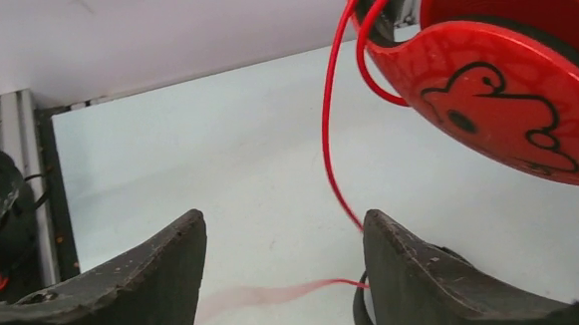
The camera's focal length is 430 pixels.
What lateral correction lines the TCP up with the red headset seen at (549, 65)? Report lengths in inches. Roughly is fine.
Right by 2 inches

